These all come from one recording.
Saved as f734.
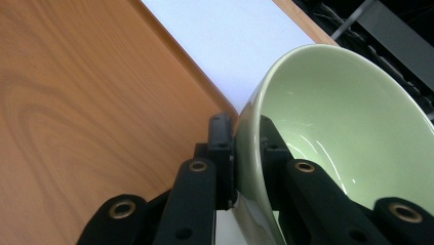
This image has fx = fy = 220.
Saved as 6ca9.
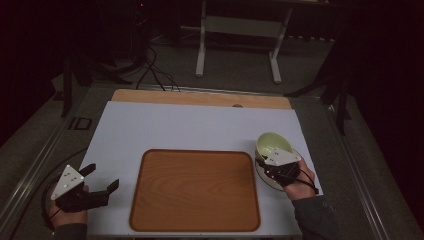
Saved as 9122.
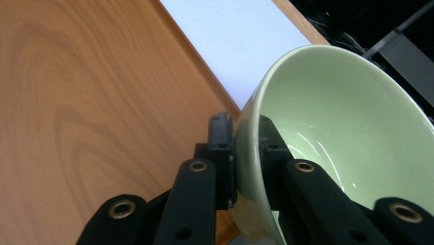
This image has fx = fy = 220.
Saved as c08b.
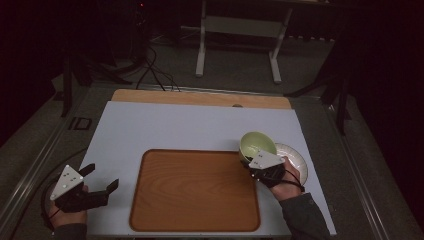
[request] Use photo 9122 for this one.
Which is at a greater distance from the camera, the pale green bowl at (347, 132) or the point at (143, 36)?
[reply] point at (143, 36)
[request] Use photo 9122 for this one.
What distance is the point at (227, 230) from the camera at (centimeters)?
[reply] 17.6
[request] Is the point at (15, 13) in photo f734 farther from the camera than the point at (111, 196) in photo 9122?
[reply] Yes.
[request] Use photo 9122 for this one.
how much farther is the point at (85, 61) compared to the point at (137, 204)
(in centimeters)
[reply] 14.5
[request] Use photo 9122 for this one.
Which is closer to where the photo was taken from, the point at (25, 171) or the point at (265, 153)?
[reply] point at (265, 153)
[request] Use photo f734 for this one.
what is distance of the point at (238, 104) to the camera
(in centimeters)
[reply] 24.2
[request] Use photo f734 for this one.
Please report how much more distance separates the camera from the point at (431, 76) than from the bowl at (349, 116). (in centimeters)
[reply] 137.6
